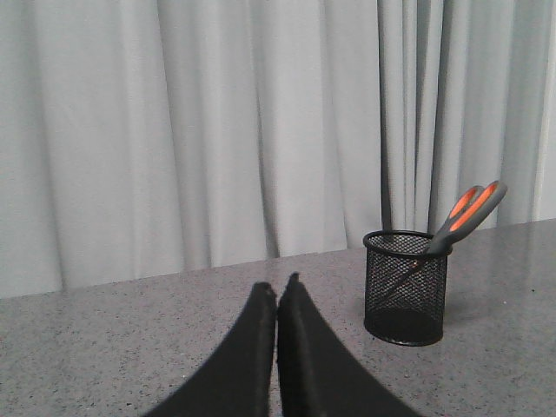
| depth excess of the spot at (529,173) over the spot at (226,269) | 0.293 m. |
| depth of the spot at (59,105) | 0.556 m. |
| viewer distance to the spot at (309,142) | 0.679 m. |
| distance from camera to the spot at (260,201) | 0.672 m. |
| lens-to-spot at (233,259) distance | 0.659 m. |
